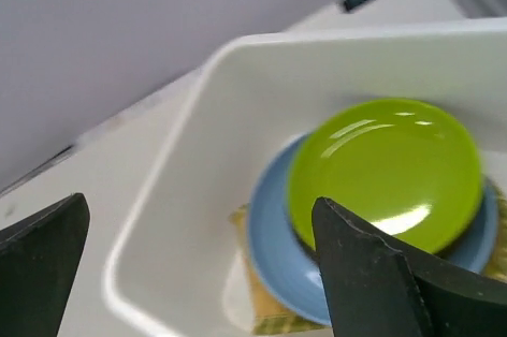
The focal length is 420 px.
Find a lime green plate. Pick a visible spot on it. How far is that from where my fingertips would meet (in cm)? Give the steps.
Where the fingertips would meet: pixel (199, 204), depth ≈ 14.9 cm
Lime green plate: pixel (396, 161), depth ≈ 33.1 cm
Forward = object depth − fingertip depth = 33.1 − 14.9 = 18.2 cm
Right of the fingertips ≈ 14.8 cm
Down from the fingertips ≈ -1.4 cm
Distance = √(forward² + right² + down²) = √(18.2² + 14.8² + (-1.4)²) = 23.5 cm
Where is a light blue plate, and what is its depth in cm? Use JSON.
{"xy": [287, 272], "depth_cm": 35.2}
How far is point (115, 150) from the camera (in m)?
0.73
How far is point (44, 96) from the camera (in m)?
0.77
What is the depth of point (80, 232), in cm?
14.2
